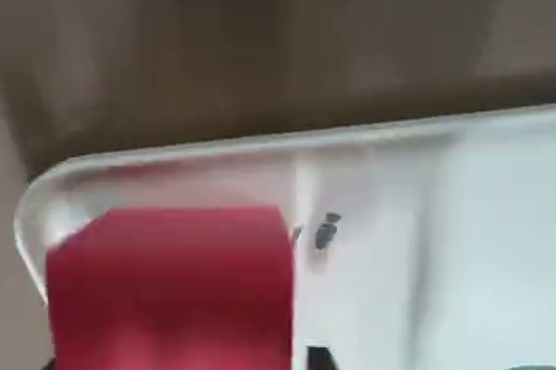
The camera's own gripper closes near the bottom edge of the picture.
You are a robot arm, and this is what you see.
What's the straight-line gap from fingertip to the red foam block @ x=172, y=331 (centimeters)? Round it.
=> Estimated at 5 cm.
